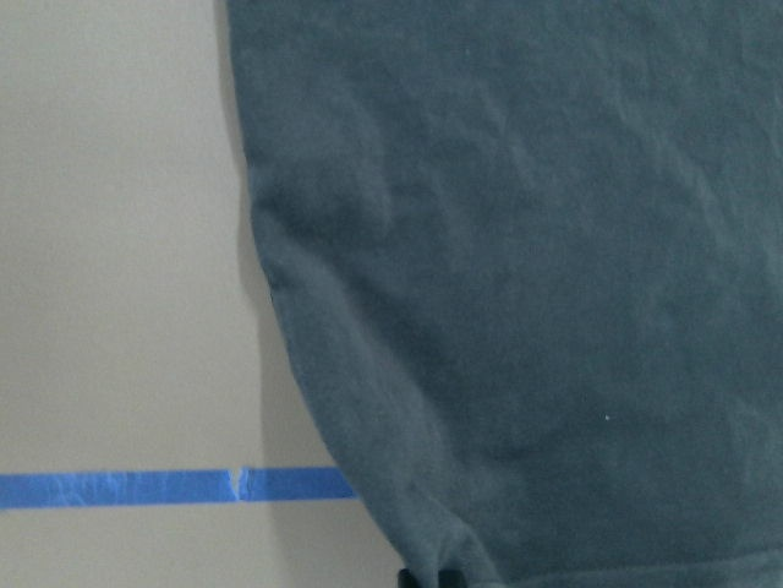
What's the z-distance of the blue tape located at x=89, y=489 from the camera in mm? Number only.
171

